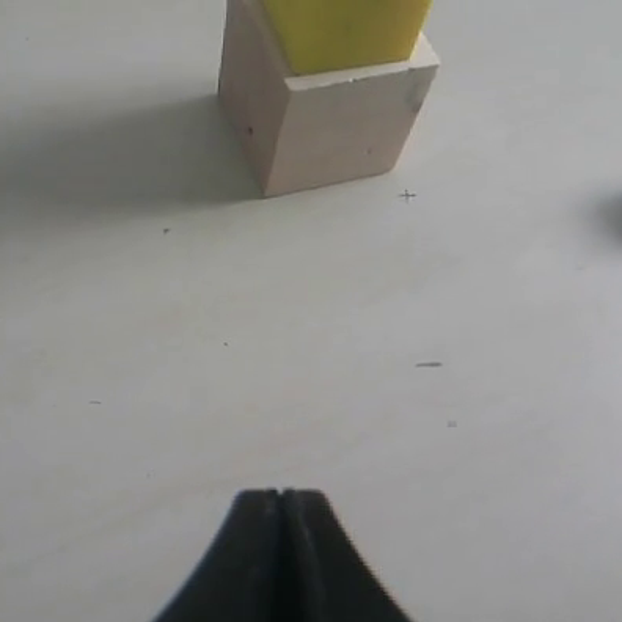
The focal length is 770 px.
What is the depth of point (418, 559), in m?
0.34
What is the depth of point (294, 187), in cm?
41.8
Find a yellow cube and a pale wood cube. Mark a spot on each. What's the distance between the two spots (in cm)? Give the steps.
Yellow cube: pixel (325, 35), depth: about 33.9 cm
Pale wood cube: pixel (319, 129), depth: about 38.2 cm
Gap across the image: about 2.9 cm
Depth gap = 38.2 - 33.9 = 4.3 cm
Straight-line distance = sqrt(gap across the image^2 + depth gap^2) = sqrt(2.9^2 + 4.3^2) = 5.2 cm
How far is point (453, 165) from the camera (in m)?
0.45
